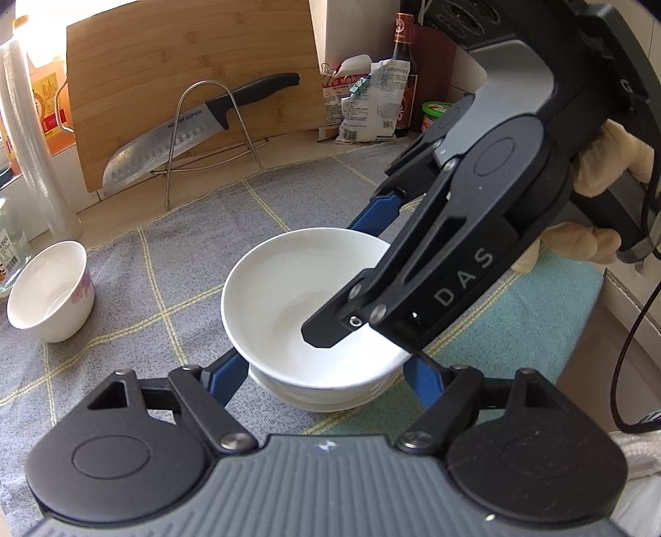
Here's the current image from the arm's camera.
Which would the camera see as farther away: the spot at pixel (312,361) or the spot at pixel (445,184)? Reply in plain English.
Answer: Looks like the spot at pixel (312,361).
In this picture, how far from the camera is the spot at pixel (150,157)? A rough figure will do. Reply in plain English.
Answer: Around 32 cm.
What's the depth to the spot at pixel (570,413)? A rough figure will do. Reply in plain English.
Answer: I'd say 6 cm.
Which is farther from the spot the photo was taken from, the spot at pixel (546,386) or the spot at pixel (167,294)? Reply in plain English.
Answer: That's the spot at pixel (167,294).
